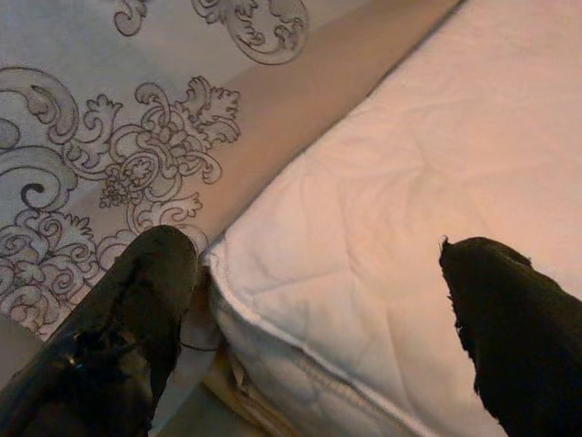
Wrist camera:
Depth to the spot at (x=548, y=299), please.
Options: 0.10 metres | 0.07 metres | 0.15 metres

0.07 metres

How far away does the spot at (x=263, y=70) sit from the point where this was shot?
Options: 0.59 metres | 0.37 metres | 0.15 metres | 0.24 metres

0.37 metres

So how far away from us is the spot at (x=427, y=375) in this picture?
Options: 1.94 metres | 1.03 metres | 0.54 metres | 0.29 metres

0.29 metres

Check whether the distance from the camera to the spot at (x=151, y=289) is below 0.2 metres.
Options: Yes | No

Yes

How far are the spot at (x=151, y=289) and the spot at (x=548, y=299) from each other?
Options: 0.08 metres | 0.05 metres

0.08 metres

